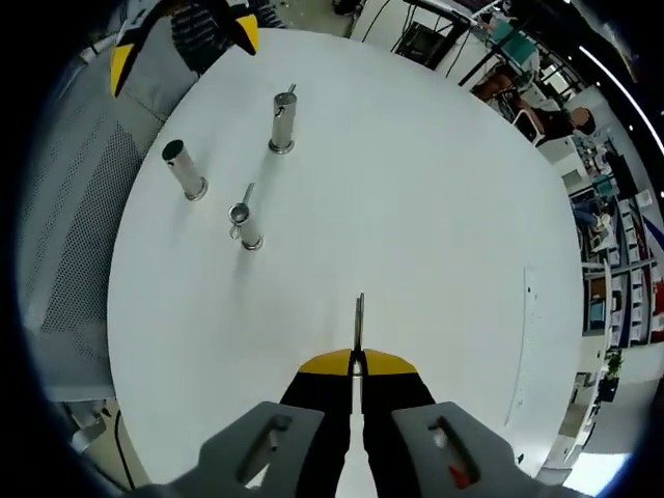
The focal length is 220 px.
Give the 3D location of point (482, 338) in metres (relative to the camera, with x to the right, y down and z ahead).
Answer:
(0.178, 0.110, 0.229)

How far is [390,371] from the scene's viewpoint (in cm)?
8.4

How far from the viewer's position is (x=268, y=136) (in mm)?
201

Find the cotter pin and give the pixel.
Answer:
(360,316)

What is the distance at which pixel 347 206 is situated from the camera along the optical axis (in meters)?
0.208

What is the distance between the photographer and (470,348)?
22.0 cm

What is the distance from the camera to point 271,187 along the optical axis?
0.191m

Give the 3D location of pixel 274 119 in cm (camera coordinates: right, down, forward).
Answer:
(-6.2, -11.8, 16.0)

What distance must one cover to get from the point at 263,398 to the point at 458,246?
0.864ft

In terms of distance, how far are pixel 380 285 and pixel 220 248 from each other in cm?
14.8

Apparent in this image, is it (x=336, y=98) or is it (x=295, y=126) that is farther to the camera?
(x=336, y=98)

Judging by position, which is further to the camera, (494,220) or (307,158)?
(494,220)

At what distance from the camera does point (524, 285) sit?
10.92 inches

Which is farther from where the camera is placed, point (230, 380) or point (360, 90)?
point (360, 90)

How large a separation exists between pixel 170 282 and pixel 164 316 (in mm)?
32

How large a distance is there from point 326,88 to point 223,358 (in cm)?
33.6

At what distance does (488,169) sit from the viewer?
0.991ft

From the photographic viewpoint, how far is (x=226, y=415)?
13.5 centimetres
